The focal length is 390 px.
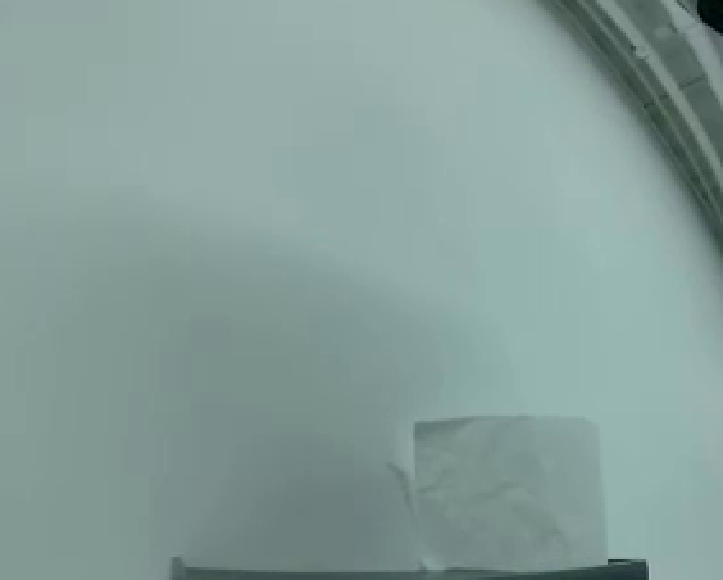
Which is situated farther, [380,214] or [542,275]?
[542,275]

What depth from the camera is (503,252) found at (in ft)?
1.253

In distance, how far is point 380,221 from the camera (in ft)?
1.027

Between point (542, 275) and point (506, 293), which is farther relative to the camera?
point (542, 275)

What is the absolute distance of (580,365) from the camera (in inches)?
14.87

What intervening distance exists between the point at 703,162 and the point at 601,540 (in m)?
1.959

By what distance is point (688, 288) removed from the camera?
81.4cm

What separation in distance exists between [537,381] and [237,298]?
0.258 meters

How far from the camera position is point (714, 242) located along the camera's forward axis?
1.497 meters

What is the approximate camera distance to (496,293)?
0.348 metres

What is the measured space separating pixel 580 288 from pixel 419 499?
358 millimetres

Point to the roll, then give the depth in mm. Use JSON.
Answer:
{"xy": [506, 491], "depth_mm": 204}

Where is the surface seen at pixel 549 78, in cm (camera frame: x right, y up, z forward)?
(32.5, 44.2, 71.9)

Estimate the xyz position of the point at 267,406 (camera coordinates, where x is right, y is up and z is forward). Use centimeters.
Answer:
(-5.2, -5.9, 21.3)

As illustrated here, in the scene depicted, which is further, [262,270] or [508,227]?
[508,227]

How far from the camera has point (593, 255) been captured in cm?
50.7

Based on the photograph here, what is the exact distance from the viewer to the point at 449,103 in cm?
44.7

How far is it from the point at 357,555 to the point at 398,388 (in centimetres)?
10.9
